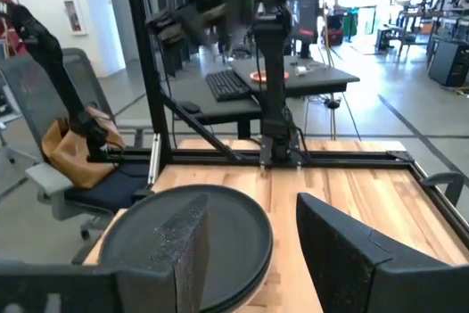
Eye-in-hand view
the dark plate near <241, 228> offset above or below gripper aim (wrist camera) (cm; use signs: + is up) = -15
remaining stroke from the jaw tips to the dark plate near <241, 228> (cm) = 20
